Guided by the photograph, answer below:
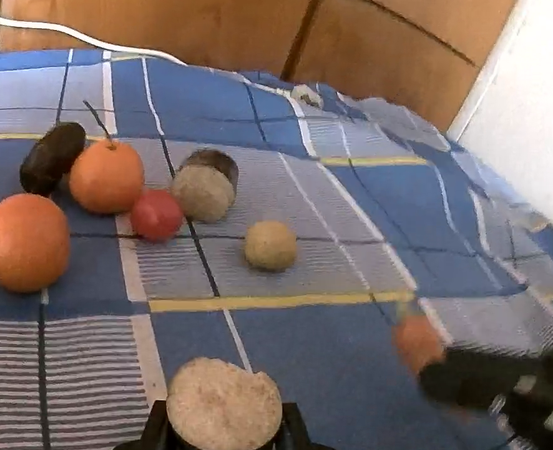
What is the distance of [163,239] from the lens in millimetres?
179

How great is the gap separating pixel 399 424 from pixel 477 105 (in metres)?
0.71

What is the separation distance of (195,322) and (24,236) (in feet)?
0.25

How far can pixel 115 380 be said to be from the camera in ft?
0.38

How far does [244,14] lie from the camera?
17.57 inches

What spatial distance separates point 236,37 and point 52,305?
0.44 m

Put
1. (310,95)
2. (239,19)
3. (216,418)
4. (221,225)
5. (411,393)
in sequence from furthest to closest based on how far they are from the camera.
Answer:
(239,19) → (310,95) → (221,225) → (411,393) → (216,418)

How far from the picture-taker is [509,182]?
2.028 feet

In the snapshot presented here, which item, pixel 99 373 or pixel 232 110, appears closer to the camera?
pixel 99 373

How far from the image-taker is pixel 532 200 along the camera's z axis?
580 mm

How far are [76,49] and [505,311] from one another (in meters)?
0.48

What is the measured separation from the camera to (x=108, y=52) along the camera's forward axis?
0.36 m

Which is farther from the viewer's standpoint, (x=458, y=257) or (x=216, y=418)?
(x=458, y=257)

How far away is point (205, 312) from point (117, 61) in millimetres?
307

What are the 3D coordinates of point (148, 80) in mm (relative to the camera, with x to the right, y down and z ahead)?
(-115, -143, 336)

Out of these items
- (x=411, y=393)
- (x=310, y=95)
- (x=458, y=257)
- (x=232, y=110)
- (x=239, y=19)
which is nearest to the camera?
(x=411, y=393)

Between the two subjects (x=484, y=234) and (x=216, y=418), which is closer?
(x=216, y=418)

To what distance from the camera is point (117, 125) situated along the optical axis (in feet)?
0.87

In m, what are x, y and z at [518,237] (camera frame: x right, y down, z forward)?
(0.268, -0.002, 0.364)

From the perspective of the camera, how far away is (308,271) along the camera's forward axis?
0.21 meters

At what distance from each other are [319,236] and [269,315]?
0.276 ft

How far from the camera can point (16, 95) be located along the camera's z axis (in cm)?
26.0

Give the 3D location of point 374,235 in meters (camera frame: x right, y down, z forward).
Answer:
(0.070, 0.005, 0.271)
